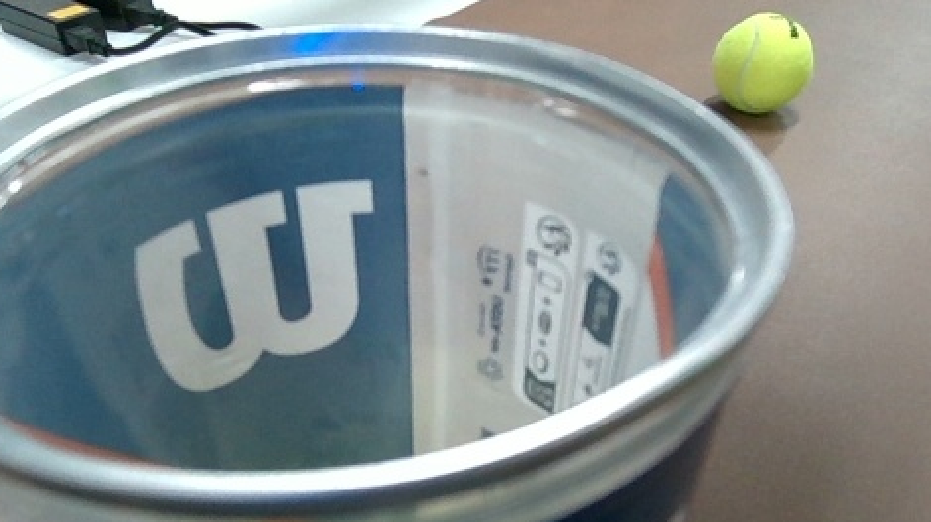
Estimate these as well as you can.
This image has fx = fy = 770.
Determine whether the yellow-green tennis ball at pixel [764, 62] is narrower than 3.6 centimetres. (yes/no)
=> No
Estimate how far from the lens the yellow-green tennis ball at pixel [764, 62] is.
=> Approximately 20.6 inches
